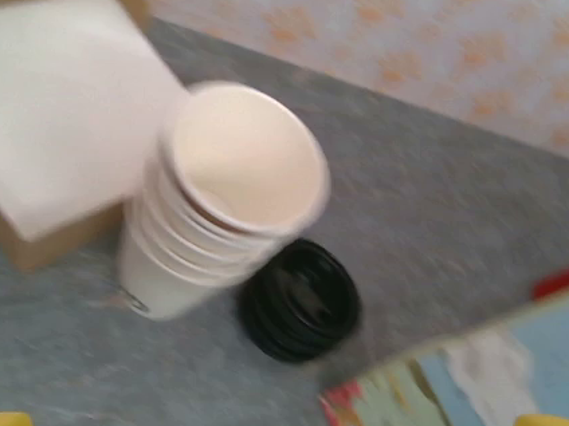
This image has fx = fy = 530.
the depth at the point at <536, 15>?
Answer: 578 mm
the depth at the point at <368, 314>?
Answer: 486 mm
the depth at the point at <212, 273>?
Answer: 293 mm
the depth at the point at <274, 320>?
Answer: 377 mm
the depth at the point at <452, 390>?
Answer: 306 mm
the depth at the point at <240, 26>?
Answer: 572 mm
